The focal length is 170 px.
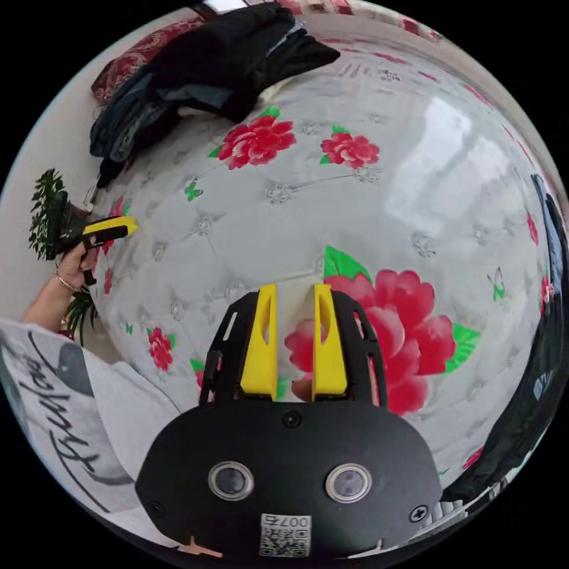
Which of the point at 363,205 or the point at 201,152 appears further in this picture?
the point at 201,152

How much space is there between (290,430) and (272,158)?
27.8cm

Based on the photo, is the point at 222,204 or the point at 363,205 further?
the point at 222,204

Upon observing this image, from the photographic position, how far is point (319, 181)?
0.176 metres

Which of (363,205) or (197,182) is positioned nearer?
(363,205)

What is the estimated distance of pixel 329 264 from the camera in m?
0.171

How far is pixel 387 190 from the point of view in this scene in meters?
0.154

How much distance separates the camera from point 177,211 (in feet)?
0.782

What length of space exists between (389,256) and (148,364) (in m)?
0.450

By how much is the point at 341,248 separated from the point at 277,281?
7.9 centimetres

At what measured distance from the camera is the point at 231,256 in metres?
0.202

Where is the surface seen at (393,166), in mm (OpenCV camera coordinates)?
(138, -159, 150)

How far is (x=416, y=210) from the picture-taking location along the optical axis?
0.474ft

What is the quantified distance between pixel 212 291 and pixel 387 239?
22.1cm

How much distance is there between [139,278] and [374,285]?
1.345ft

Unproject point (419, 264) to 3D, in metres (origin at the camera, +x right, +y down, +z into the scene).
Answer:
(0.146, -0.029, 0.144)

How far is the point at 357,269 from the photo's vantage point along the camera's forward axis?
0.535ft

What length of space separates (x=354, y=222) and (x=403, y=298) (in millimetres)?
97

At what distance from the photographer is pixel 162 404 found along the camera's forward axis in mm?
246

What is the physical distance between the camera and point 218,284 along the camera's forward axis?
0.206 metres

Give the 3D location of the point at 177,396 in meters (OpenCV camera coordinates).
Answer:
(-0.198, 0.194, 0.230)
